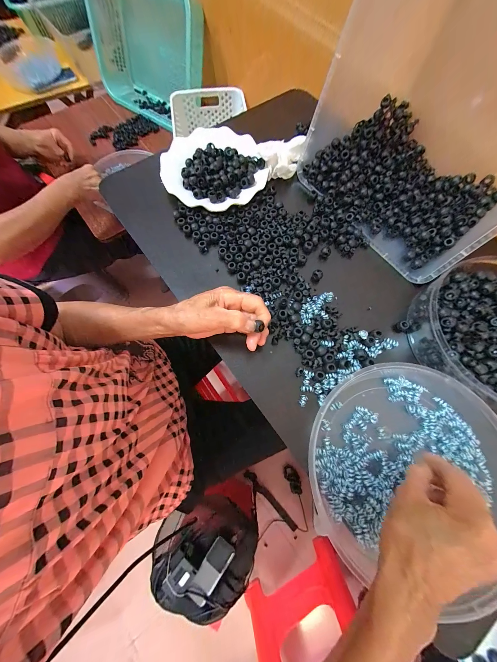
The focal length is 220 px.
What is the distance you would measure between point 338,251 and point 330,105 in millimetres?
201

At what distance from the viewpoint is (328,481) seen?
26.0cm

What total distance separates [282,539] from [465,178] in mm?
1183

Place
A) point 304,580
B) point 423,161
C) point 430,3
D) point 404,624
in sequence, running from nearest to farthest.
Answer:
1. point 404,624
2. point 430,3
3. point 423,161
4. point 304,580

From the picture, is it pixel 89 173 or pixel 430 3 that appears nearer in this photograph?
pixel 430 3

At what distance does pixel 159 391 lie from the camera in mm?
384

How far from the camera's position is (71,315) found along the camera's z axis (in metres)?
0.326

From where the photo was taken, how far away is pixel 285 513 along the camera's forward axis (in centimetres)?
86.4

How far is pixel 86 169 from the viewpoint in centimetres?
54.5

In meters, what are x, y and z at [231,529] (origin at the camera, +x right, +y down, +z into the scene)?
(-0.043, 0.497, 0.557)

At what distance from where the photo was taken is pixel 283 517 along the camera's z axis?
0.866 meters

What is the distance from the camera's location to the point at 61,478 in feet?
0.578

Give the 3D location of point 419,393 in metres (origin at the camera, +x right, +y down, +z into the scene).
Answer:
(0.223, 0.082, 0.292)

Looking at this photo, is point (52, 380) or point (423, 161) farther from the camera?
point (423, 161)

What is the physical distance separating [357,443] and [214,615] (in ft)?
2.013

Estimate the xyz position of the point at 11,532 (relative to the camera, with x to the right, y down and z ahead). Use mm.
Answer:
(-153, 130, 144)

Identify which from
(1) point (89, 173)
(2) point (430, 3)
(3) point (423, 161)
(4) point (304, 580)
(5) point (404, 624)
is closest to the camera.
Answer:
(5) point (404, 624)

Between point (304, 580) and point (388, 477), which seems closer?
point (388, 477)

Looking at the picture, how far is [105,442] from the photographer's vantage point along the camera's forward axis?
222 mm

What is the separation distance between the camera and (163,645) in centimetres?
77.0

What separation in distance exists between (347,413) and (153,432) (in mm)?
267

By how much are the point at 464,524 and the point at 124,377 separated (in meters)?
0.361

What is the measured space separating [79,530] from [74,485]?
34 mm
